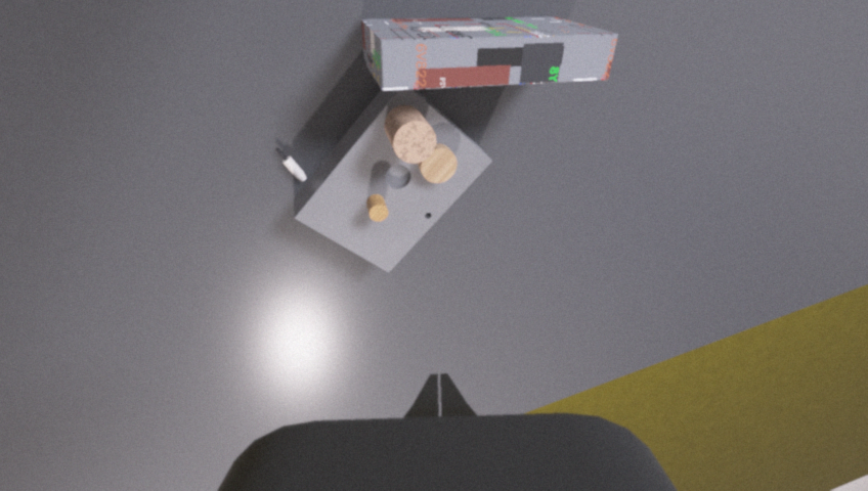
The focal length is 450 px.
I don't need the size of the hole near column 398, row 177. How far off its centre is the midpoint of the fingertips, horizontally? 8.0 centimetres.
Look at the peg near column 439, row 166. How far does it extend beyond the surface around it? 1.3 centimetres.
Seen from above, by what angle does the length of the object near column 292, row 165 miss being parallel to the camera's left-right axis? 60 degrees.
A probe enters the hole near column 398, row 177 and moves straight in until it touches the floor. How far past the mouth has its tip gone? 0.7 centimetres.
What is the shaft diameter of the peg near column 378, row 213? 1.9 centimetres.
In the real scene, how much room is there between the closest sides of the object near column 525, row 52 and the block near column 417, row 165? 1.0 centimetres.
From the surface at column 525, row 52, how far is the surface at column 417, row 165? 15.2 centimetres.
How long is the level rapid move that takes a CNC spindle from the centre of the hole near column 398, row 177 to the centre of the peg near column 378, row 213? 3.6 centimetres.
